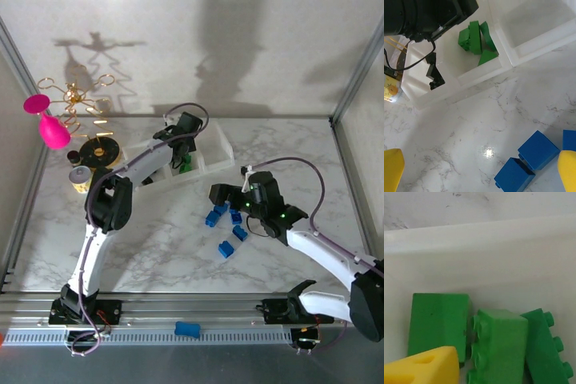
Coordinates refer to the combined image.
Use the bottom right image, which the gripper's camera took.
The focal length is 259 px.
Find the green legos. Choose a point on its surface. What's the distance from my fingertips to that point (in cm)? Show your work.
Where the fingertips would meet: at (521, 361), depth ≈ 9.5 cm
Green legos: at (500, 367), depth ≈ 13.4 cm
Forward = object depth − fingertip depth = 13.4 − 9.5 = 3.9 cm
Right of the fingertips ≈ -1.1 cm
Down from the fingertips ≈ 1.6 cm
Total distance = √(forward² + right² + down²) = √(3.9² + (-1.1)² + 1.6²) = 4.4 cm
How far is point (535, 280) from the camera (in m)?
0.189
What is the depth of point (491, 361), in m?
0.133
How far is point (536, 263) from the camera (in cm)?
15.6
